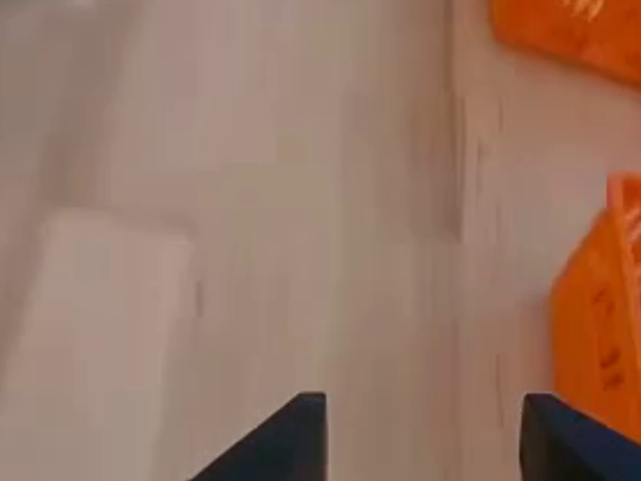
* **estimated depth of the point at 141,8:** 10.9 in
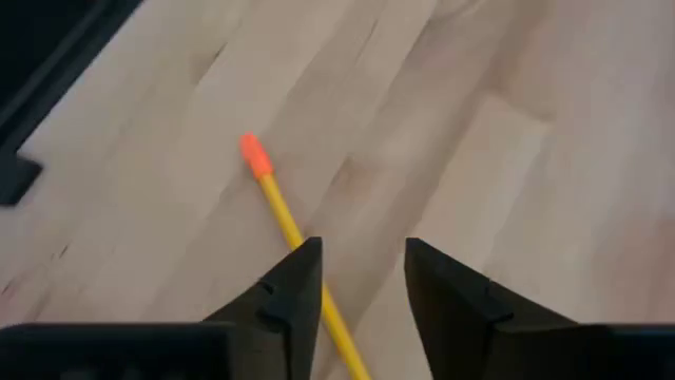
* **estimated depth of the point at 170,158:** 7.0 in
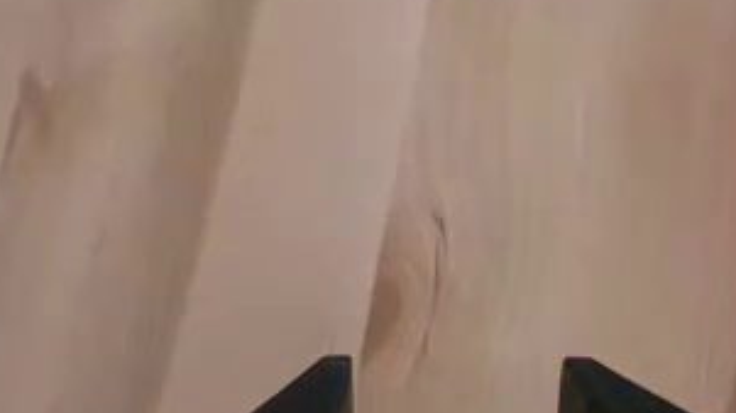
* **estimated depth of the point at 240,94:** 7.6 in
